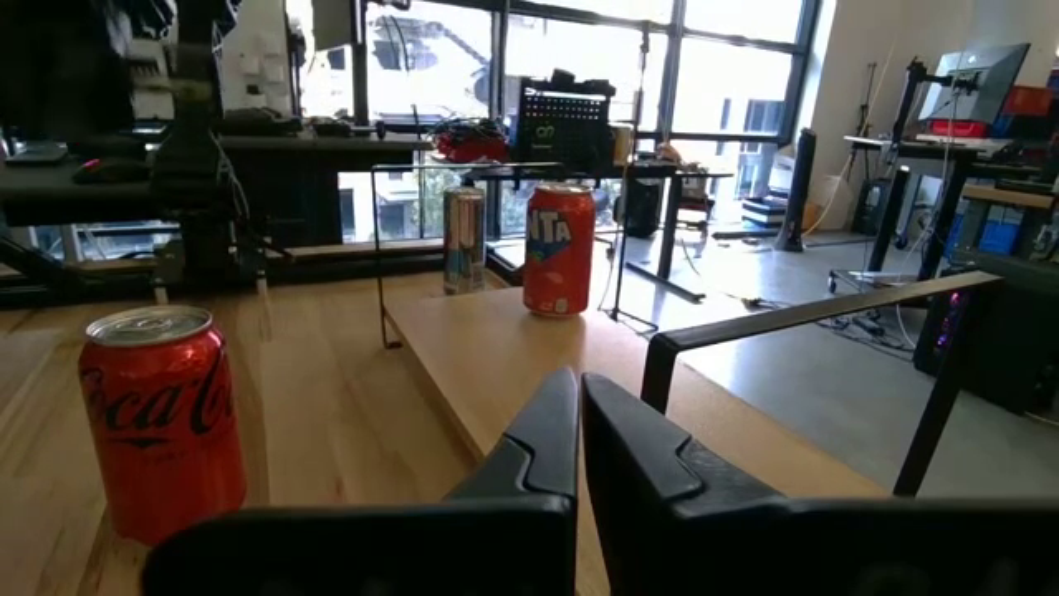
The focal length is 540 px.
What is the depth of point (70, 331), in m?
0.54
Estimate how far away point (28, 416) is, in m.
0.41
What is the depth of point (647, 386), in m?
0.40
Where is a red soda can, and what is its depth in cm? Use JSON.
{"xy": [560, 212], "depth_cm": 48.3}
